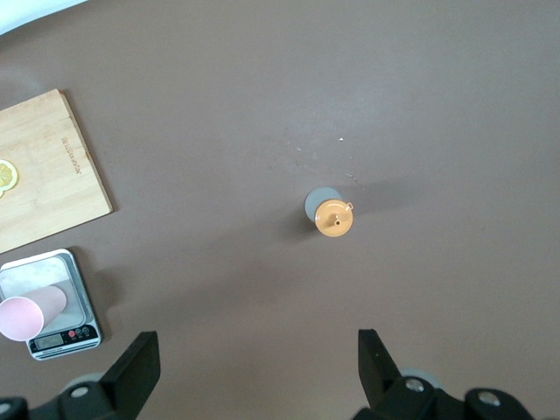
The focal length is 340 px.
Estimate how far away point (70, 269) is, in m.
0.633
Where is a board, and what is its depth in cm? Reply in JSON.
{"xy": [59, 194], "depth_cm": 63.1}
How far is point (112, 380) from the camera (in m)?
0.113
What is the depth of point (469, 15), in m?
0.582
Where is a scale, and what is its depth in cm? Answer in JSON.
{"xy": [73, 332], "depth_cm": 65.9}
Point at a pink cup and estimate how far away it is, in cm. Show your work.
Pixel: (26, 314)
Endpoints: (26, 294), (39, 332)
Apparent size = √((39 - 26)² + (332 - 294)²) = 40 px
Actual size ≈ 6.6 cm
Distance = focal length × actual size / apparent size = 340 × 6.6 / 40 = 56.1 cm
